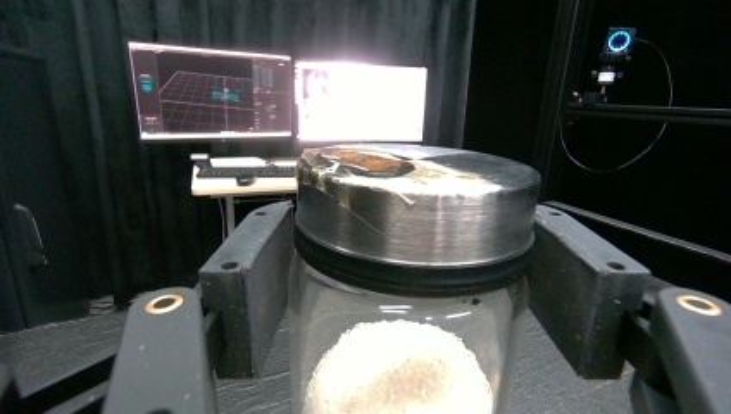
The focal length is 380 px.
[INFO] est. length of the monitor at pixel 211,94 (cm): 67.3
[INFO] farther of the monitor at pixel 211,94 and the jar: monitor
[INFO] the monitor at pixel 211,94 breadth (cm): 39.7
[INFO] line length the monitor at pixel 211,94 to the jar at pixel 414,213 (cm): 186.3
